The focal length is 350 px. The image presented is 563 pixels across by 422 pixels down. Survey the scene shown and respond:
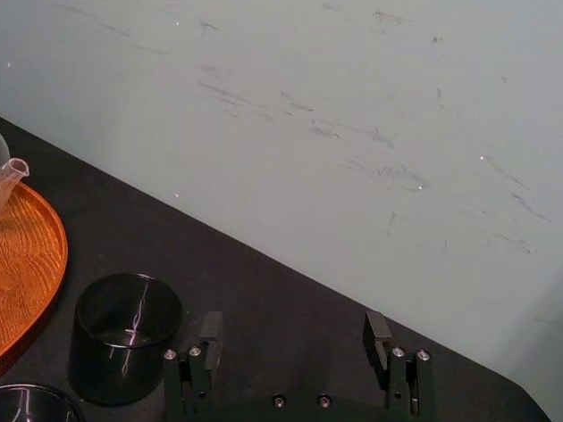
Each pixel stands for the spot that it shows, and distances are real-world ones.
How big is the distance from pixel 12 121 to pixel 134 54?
0.786 feet

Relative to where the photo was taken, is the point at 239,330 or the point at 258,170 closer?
the point at 239,330

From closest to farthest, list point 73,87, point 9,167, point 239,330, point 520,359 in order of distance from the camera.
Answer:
point 9,167
point 239,330
point 520,359
point 73,87

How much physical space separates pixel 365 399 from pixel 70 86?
0.51m

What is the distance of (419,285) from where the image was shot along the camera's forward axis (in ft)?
1.34

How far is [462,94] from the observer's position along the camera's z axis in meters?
0.34

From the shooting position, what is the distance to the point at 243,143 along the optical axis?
417 mm

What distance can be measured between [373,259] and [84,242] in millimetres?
312

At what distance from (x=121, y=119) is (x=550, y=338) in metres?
0.57

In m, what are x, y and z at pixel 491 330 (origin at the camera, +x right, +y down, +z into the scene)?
(0.243, 0.138, 0.400)

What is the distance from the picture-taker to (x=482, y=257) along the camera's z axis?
0.38 metres

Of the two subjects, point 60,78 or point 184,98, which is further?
point 60,78

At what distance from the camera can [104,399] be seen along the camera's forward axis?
8.68 inches

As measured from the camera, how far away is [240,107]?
1.326ft

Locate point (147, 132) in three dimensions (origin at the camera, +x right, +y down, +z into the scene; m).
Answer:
(-0.170, -0.100, 0.449)

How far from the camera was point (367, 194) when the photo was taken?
1.288 feet

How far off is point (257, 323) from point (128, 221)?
192 mm

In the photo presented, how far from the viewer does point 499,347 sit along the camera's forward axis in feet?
1.32

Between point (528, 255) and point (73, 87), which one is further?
point (73, 87)

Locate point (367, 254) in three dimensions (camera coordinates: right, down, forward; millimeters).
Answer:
(102, 52, 415)

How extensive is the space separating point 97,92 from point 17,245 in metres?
0.23

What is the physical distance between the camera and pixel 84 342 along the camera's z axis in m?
0.21

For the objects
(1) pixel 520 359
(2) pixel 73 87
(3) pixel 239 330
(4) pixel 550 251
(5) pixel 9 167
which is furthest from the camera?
(2) pixel 73 87
